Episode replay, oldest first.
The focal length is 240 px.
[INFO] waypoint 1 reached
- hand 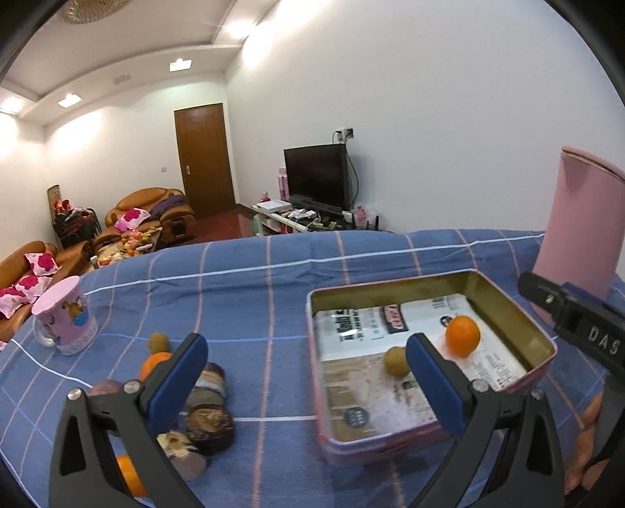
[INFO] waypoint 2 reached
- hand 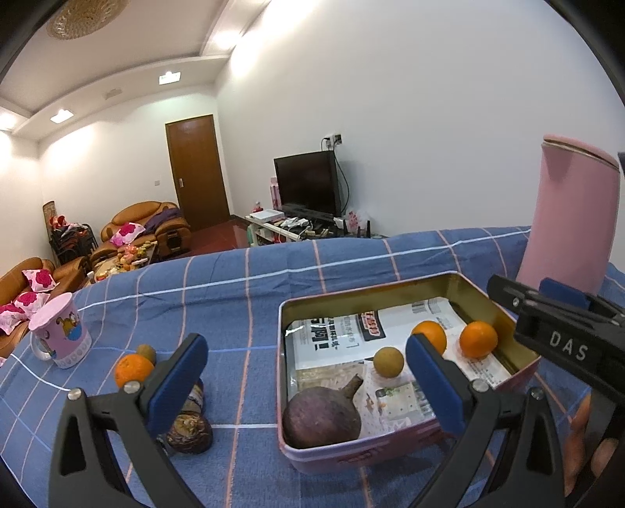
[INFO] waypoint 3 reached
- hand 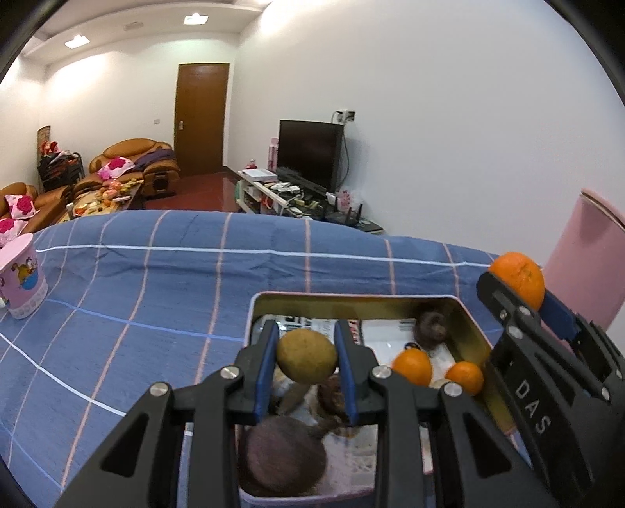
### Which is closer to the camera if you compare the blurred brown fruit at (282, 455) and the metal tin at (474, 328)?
the blurred brown fruit

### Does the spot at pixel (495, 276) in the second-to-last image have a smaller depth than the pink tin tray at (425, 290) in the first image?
yes

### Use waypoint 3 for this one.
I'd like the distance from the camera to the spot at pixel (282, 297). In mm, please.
around 192mm

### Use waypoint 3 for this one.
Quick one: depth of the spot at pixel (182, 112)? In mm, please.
around 2974mm

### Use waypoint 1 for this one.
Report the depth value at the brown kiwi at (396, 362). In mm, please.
around 174mm

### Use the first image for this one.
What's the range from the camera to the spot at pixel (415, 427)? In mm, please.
around 96mm

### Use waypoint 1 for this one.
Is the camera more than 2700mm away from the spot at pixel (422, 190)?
no

